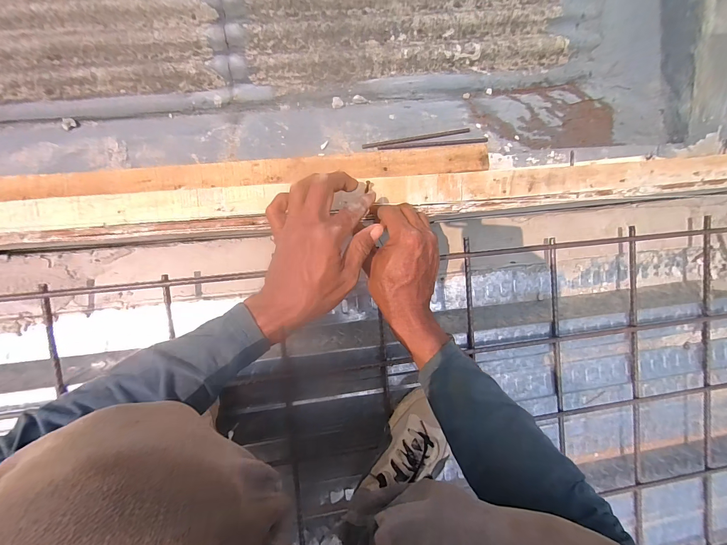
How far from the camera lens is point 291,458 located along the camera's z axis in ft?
1.599

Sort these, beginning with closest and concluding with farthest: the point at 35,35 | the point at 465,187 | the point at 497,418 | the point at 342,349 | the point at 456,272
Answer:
the point at 497,418, the point at 465,187, the point at 342,349, the point at 456,272, the point at 35,35

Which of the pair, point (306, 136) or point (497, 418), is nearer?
point (497, 418)

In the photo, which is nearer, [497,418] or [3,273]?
[497,418]

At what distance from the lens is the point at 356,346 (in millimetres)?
494

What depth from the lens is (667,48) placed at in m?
0.786

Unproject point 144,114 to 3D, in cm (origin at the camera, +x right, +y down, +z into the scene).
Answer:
(-52.7, -38.0, 76.5)

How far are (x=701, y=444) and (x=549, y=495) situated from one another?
0.651 metres

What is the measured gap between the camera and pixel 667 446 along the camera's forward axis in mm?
650

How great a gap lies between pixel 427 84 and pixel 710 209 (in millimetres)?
647

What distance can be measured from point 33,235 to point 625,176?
74.6cm

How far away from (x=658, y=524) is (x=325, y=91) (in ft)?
3.725

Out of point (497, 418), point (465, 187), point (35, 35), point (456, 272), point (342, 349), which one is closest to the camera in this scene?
point (497, 418)

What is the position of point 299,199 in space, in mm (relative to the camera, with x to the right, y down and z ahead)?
(-63, -72, 313)

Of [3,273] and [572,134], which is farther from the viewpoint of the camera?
[572,134]

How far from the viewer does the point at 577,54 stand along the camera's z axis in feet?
2.749

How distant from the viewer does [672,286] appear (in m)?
0.617

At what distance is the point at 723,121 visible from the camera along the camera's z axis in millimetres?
764

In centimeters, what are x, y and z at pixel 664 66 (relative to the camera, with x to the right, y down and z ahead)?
(75.5, -51.7, 79.6)

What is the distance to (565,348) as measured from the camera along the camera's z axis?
54.8 centimetres

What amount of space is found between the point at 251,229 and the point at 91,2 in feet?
2.800

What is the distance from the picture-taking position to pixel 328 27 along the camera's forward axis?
77.1 cm

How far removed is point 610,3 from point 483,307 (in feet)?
2.939
